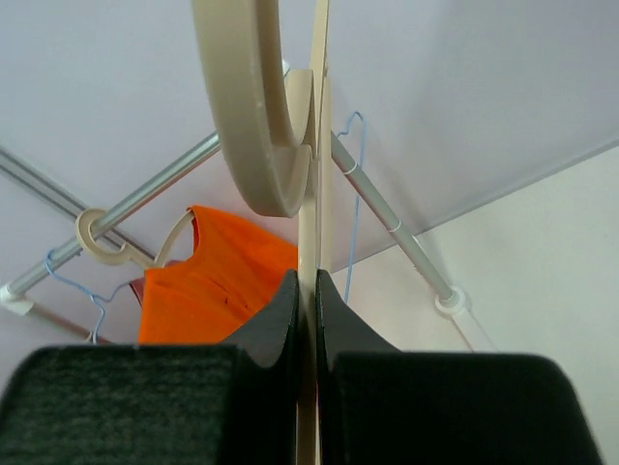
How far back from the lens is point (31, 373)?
3.4 centimetres
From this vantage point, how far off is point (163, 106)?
63.0 centimetres
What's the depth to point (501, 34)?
58.2 centimetres
